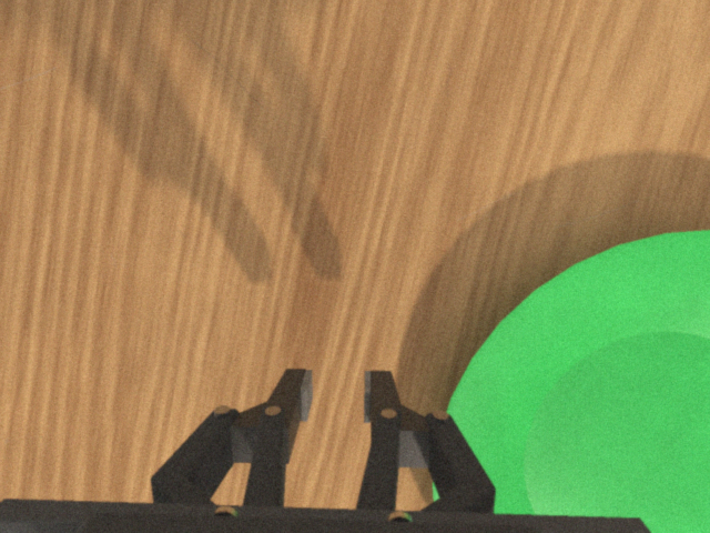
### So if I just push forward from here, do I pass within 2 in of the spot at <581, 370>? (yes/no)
no

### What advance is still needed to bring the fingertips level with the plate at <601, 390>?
1.0 in

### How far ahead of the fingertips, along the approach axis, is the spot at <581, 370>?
1.1 in

